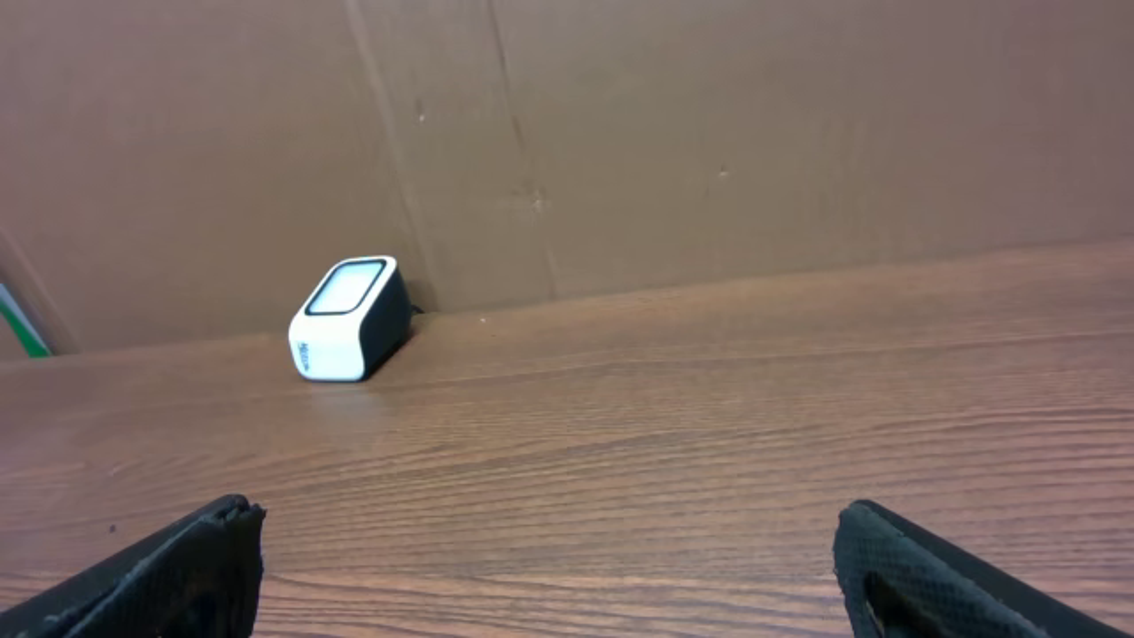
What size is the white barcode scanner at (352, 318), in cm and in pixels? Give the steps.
Real span ≈ 14.1 cm
Endpoints: (299, 372), (398, 273)
Apparent span = √((398 - 299)² + (372 - 273)²) = 140 px
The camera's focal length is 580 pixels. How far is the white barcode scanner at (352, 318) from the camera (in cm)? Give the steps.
Depth = focal length · real span / apparent span = 580 · 14.1 / 140 = 58.4 cm
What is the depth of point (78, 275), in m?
0.806
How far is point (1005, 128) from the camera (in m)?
0.505
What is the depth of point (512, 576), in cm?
32.0
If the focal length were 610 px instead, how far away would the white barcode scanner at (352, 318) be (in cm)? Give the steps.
Depth = focal length · real span / apparent span = 610 · 14.1 / 140 = 61.4 cm
